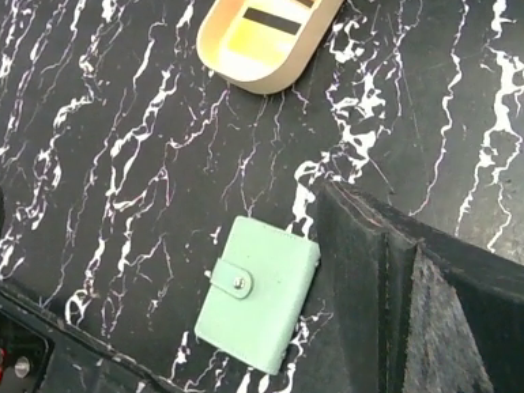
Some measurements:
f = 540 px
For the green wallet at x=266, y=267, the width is 8 centimeters.
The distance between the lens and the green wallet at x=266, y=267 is 42 centimeters.
